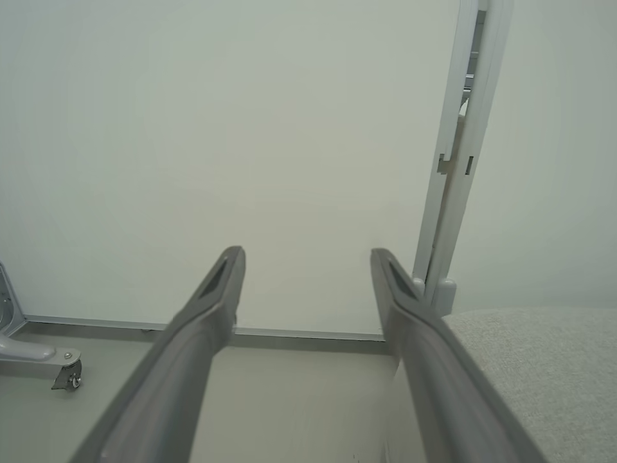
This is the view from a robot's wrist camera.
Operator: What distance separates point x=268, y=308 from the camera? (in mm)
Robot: About 729 millimetres
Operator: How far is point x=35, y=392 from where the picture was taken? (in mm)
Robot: About 644 millimetres
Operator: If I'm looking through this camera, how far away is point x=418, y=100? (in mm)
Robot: About 562 millimetres
